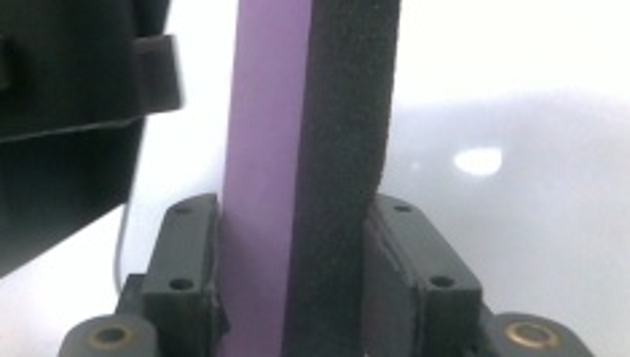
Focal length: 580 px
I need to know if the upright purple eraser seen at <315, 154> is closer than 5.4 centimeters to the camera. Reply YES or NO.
NO

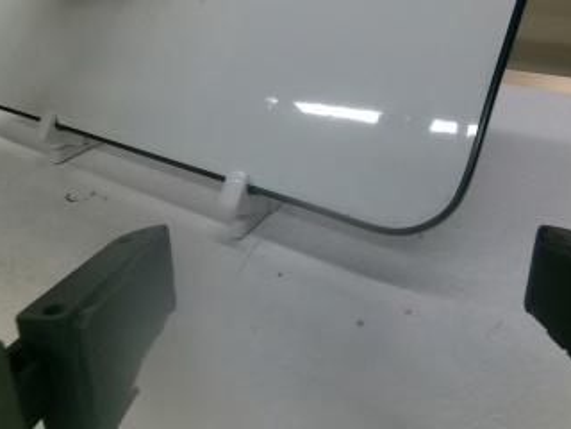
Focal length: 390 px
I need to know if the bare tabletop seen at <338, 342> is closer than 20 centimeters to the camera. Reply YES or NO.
YES

